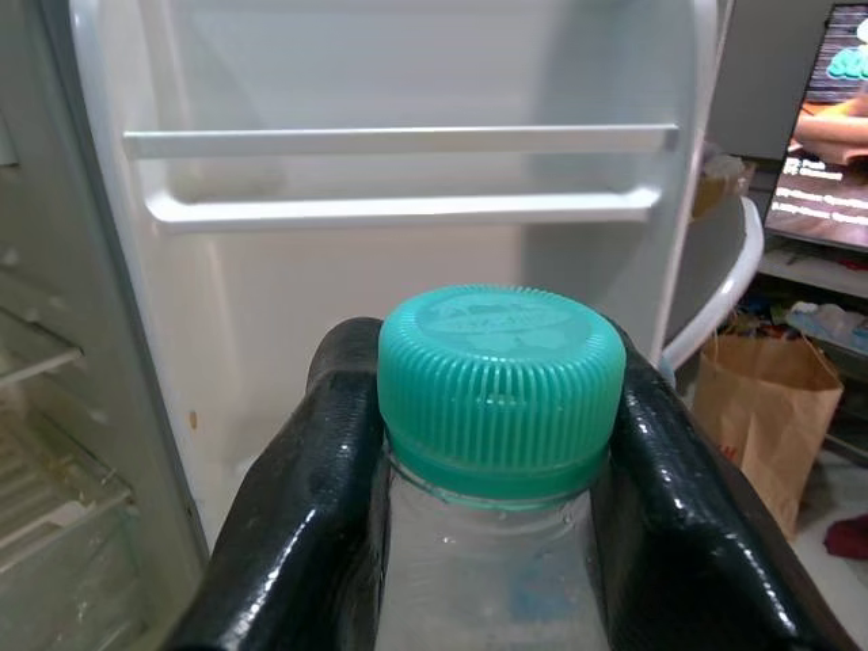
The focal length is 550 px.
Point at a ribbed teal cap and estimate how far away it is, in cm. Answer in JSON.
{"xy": [502, 379], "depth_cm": 6.0}
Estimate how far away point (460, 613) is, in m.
0.080
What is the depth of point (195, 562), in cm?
60.9
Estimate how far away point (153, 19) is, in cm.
33.2
